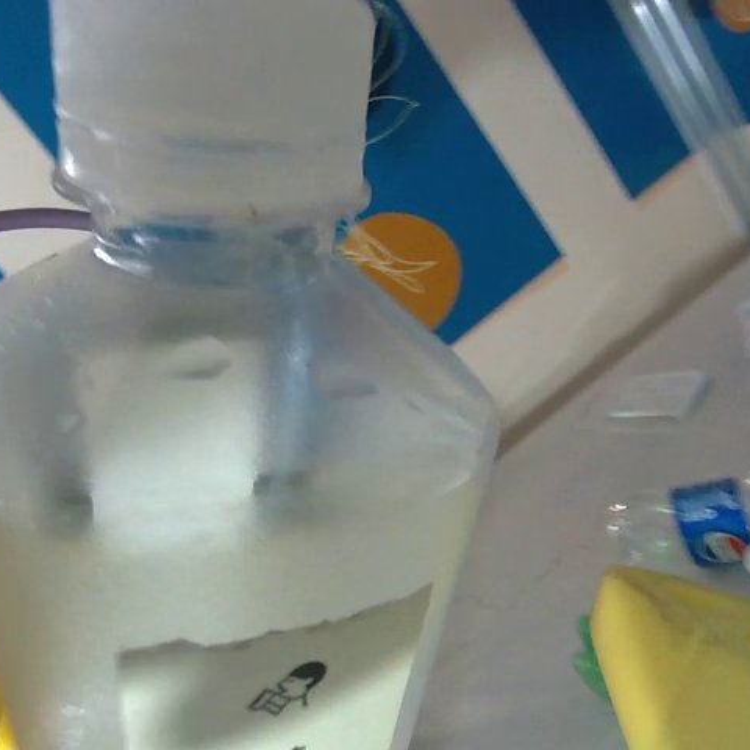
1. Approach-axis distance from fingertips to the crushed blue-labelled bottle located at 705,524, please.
0.256 meters
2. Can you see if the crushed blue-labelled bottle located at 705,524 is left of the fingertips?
no
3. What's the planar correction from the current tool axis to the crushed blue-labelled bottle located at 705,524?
right 0.269 meters, down 0.203 meters
